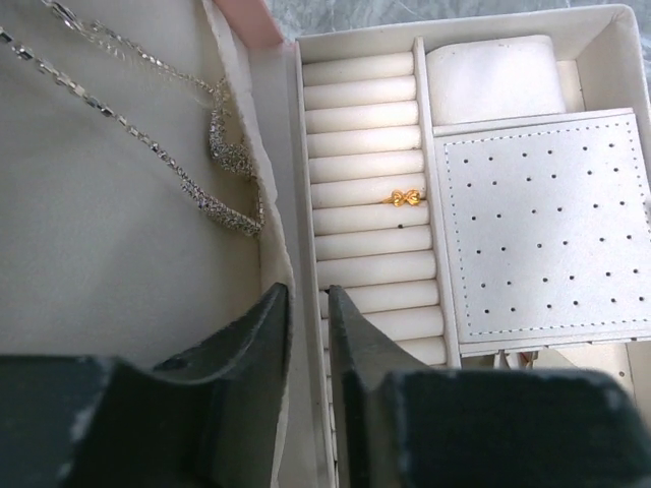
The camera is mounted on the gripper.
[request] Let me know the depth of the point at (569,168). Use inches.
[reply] About 7.6 inches
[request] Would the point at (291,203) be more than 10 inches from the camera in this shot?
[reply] Nope
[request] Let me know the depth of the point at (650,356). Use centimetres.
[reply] About 24.4 centimetres
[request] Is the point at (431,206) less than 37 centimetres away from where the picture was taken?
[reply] Yep
